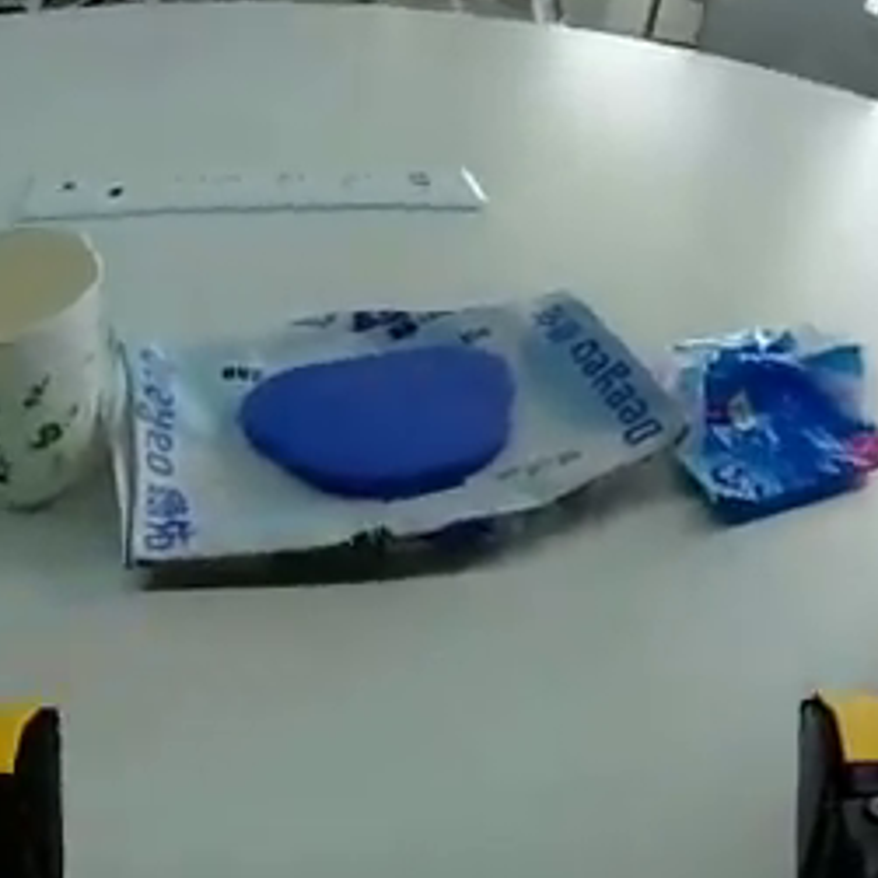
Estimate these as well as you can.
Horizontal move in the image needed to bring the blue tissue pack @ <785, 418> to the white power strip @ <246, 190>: left.
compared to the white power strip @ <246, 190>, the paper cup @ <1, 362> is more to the left in this shot.
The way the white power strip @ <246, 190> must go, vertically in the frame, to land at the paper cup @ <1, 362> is down.
